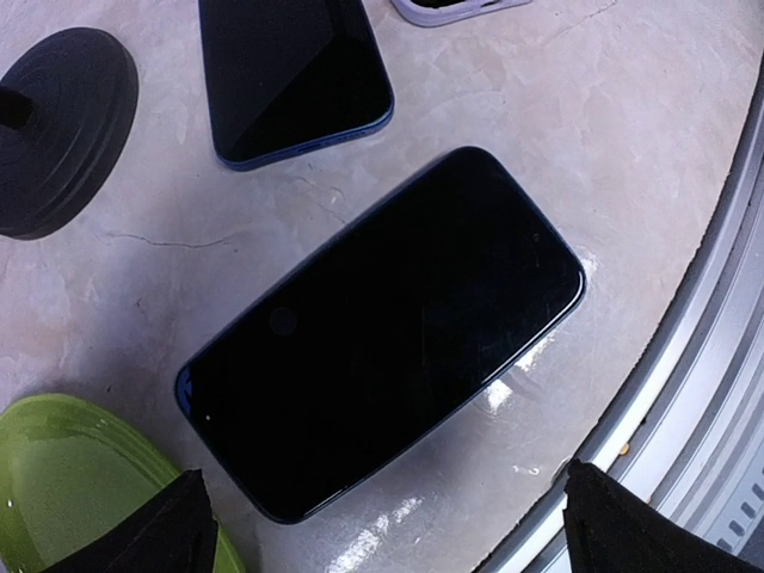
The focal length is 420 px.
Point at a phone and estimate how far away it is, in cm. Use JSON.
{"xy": [423, 301], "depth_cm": 14.1}
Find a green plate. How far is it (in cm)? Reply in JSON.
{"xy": [78, 470], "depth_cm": 13.7}
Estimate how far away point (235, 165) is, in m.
0.148
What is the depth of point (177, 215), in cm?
15.2
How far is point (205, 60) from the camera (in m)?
0.151
